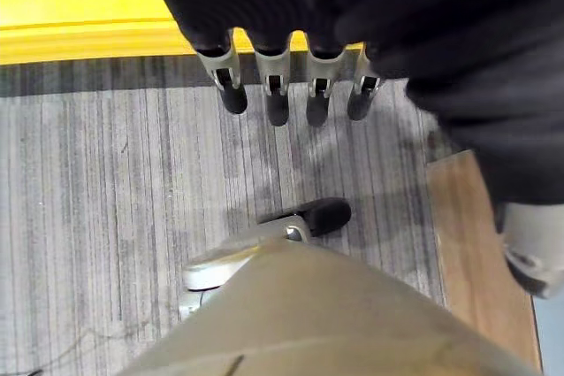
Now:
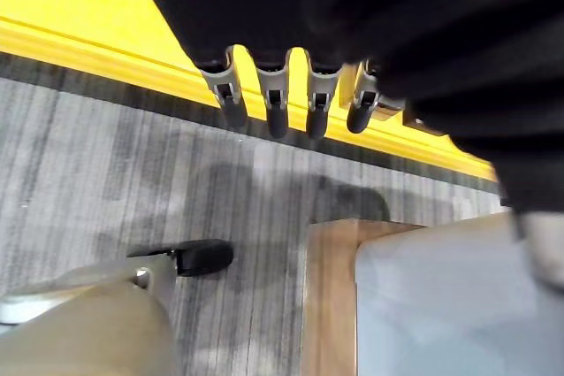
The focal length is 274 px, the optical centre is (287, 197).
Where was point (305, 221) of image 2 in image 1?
[424, 161]
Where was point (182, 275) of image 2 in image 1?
[311, 234]
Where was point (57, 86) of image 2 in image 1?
[161, 84]
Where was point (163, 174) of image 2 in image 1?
[269, 144]
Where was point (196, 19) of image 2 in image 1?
on the gripper
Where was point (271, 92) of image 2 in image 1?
on the gripper
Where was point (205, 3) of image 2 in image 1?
on the gripper
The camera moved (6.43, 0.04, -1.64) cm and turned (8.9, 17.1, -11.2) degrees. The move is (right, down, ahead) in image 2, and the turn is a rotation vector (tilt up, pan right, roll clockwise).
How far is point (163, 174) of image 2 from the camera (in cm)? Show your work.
Match in image 1: (269, 144)
Lens distortion: small
With the camera's turn undone = (269, 144) rotated by (-8.9, -17.1, 11.2) degrees = (191, 175)
Disparity in x = 191 - 163 = 28 px
Pixels from centre = 191 - 287 = -96 px
Depth = (focal length * move right - pixels from centre * move ahead) / disparity = (274 * 6.43 - (-96) * (-1.64)) / 28 = (1761.82 - 157.44) / 28 = 1604.38 / 28 = 57.3 cm
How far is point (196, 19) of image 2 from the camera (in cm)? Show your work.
Match in image 1: it moves with the camera, so can't triangulate
Depth ≈ 7.8 cm
